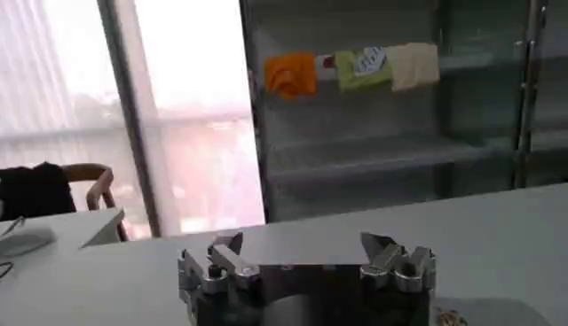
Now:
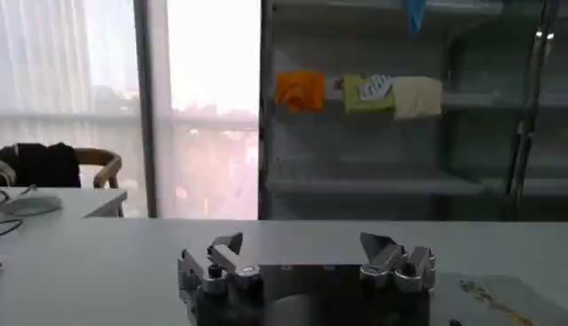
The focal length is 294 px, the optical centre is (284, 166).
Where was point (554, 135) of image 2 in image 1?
[553, 86]
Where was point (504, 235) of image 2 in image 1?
[530, 205]
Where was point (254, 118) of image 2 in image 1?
[244, 108]
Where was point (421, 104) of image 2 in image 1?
[417, 72]
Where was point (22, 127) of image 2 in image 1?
[4, 150]
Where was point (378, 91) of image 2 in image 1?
[372, 65]
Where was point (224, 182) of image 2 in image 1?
[223, 178]
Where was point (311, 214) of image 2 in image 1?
[315, 199]
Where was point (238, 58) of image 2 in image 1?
[218, 47]
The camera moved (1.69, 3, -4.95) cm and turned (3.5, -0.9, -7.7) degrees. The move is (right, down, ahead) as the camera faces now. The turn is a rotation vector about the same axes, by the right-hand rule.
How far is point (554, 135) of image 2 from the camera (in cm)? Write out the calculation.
In image 1: (553, 86)
Lens distortion: small
Corrected for the turn = (553, 86) rotated by (-3.5, 0.9, 7.7) degrees = (566, 141)
Parallax in x = 566 − 554 = 12 px
Pixels from centre = 566 − 284 = 282 px
Depth = (focal length × move right − pixels from centre × move ahead) ÷ parallax = (294 × 1.69 − 282 × (-4.95)) ÷ 12 = (496.86 − (-1395.9)) ÷ 12 = 1892.76 ÷ 12 = 157.7 cm
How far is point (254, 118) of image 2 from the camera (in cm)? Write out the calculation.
In image 1: (244, 108)
Lens distortion: small
Corrected for the turn = (244, 108) rotated by (-3.5, 0.9, 7.7) degrees = (256, 122)
Parallax in y = 122 − 118 = 4 px, too small to triangulate
Estimated depth ≈ 168.7 cm
